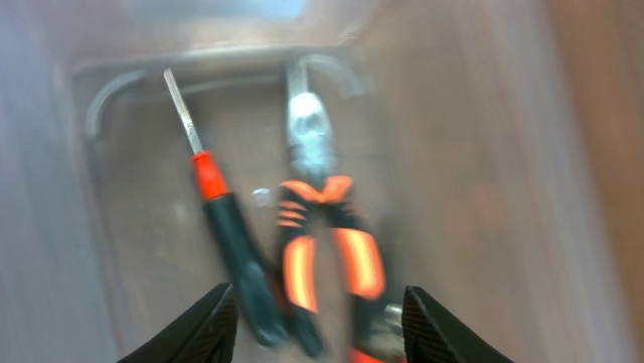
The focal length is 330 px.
* **straight-line distance the surface at <273, 222> to the surface at <606, 207> (cm):** 30
* **straight-line distance the surface at <175, 346> to the surface at <593, 47> (cm):** 41
* **straight-line distance the surface at <358, 61> to the surface at <213, 37> (cm):** 9
* **camera range to the surface at <358, 61> (cm):** 21
* **the surface at <592, 32> z-depth (cm):** 31
* **depth reading for the surface at <593, 47> (cm):** 31
* **depth at the surface at <175, 346> (cm):** 6
* **the surface at <213, 37> depth value (cm):** 18
